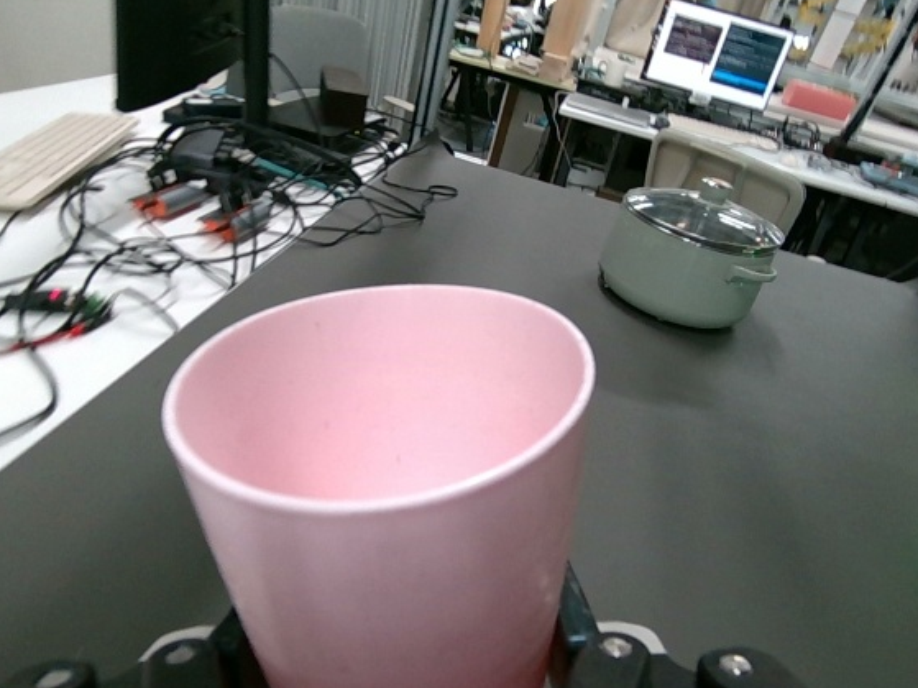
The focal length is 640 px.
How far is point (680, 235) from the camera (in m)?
0.869
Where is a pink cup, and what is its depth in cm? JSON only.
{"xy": [375, 442], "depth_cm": 14.7}
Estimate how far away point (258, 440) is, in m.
0.129
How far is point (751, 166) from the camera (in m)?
1.560
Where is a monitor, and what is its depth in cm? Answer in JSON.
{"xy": [718, 55], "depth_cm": 253.2}
